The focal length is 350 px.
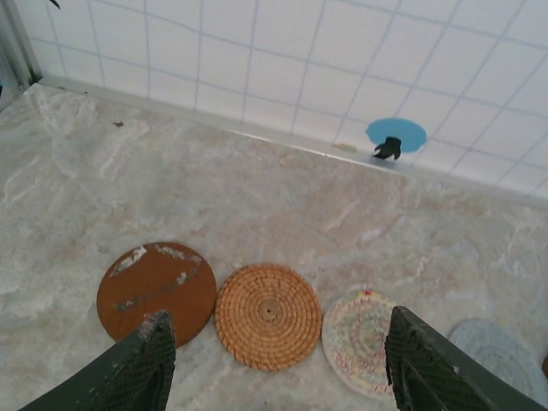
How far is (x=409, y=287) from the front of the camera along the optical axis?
1.297 feet

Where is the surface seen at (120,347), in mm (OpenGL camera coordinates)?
(-32, -29, -72)

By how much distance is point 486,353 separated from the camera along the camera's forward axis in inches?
13.97

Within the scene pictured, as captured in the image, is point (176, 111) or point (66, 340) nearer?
point (66, 340)

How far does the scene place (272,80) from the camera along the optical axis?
19.30 inches

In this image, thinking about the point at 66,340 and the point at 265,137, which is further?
the point at 265,137

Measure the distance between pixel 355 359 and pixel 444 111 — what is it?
1.159ft

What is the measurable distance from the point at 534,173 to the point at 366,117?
0.279 m

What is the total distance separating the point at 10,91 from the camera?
0.509 meters

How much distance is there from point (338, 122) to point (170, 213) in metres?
0.281

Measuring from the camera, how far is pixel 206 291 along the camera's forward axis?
34.0 centimetres

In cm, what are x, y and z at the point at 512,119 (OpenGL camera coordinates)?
(32.8, 11.7, -47.2)

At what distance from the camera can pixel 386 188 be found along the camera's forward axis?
1.604ft

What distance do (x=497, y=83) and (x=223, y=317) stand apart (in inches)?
17.22

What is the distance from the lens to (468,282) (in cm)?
41.3

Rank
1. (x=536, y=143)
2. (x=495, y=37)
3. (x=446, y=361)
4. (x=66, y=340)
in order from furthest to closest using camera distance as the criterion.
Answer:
(x=536, y=143), (x=495, y=37), (x=66, y=340), (x=446, y=361)

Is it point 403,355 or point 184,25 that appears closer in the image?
point 403,355

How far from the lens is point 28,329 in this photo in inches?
11.97

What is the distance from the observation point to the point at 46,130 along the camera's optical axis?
45.0cm

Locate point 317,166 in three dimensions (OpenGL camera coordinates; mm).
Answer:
(62, 55, -494)

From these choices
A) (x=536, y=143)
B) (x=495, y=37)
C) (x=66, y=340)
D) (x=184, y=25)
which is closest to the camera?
(x=66, y=340)

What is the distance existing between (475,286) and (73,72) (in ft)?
2.095

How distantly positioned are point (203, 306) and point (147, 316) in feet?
0.166
